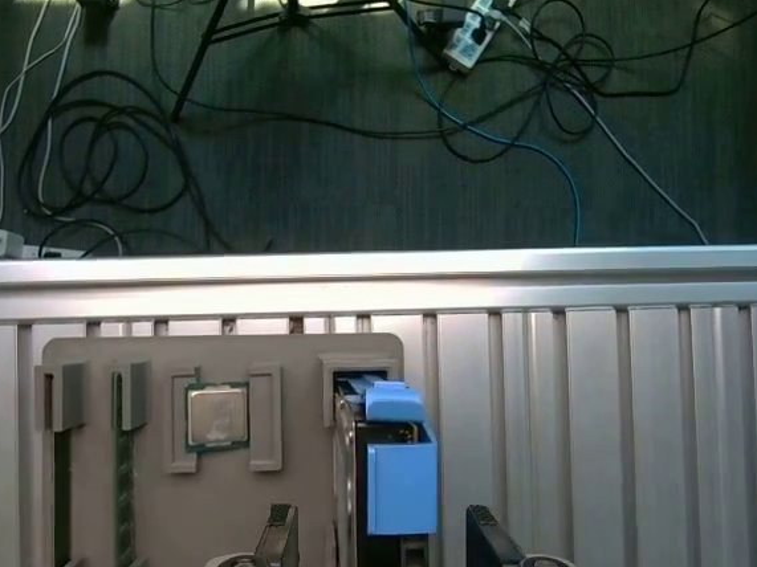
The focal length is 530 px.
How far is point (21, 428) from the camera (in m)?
0.304
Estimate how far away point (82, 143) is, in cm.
115.4
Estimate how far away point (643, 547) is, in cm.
31.8
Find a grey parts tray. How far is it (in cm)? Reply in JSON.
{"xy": [134, 496], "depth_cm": 29.8}
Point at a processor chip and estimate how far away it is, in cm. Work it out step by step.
Pixel: (216, 407)
Edges: (217, 384), (217, 448)
Span in pixels = 448 - 384 = 64 px
Physical span ≈ 3.6 cm
Depth = focal length * physical span / span in pixels = 530 * 3.6 / 64 = 29.8 cm
